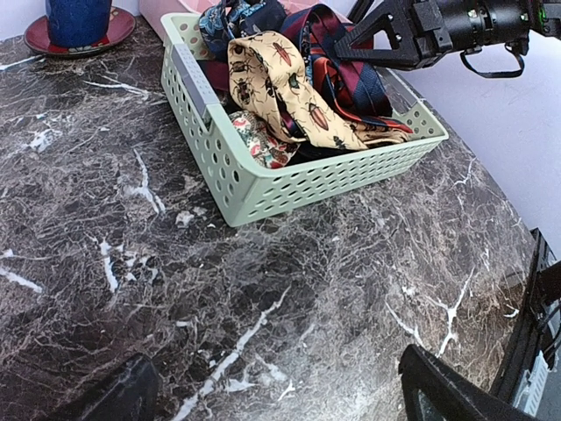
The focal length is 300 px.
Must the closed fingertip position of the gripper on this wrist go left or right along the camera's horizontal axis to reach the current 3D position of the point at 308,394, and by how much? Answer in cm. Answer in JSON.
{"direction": "right", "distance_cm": 2.4}

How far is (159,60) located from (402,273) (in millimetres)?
374

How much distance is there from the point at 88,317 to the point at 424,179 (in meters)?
0.427

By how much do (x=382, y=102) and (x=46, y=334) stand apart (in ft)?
1.083

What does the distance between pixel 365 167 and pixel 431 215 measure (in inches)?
6.25

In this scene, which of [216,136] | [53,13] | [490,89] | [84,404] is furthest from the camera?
[490,89]

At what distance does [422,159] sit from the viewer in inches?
16.80

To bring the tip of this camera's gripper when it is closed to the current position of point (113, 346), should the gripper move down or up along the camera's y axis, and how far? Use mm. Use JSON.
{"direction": "down", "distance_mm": 32}

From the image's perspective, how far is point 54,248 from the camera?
176 mm

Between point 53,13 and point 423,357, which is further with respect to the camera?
point 53,13

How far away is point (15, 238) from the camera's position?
16.5 centimetres

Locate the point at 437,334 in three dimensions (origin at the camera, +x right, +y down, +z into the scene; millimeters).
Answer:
(167, 125, 257)

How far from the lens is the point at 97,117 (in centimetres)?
24.8

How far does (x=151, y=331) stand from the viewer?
176 millimetres

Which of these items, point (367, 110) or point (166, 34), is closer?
point (166, 34)

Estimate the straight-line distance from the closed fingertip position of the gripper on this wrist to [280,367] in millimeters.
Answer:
116

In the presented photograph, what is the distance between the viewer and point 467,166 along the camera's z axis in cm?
49.4

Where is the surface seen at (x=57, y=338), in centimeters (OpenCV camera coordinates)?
(-13.9, 8.2, 14.7)

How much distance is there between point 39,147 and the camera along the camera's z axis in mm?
208

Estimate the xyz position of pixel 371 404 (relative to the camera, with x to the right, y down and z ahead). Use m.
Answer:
(0.078, 0.154, 0.197)

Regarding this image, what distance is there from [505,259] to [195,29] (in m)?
0.539

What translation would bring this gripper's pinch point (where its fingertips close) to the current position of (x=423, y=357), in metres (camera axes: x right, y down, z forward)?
(0.045, -0.009, -0.014)

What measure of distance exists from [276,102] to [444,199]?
0.304 m

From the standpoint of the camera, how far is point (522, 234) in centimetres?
46.1

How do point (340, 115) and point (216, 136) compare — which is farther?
point (340, 115)

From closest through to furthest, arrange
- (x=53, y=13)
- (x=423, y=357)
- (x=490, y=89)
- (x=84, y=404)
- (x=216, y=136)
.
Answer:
(x=84, y=404)
(x=423, y=357)
(x=216, y=136)
(x=53, y=13)
(x=490, y=89)

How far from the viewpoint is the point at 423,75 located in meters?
0.640
